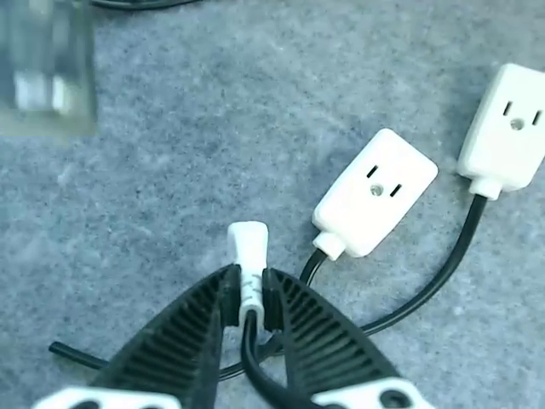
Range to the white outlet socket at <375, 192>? roughly 15.8 centimeters
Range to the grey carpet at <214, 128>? roughly 17.7 centimeters
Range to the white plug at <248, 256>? roughly 13.7 centimeters
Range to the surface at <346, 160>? roughly 17.8 centimeters
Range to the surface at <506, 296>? roughly 16.8 centimeters
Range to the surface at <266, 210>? roughly 17.0 centimeters
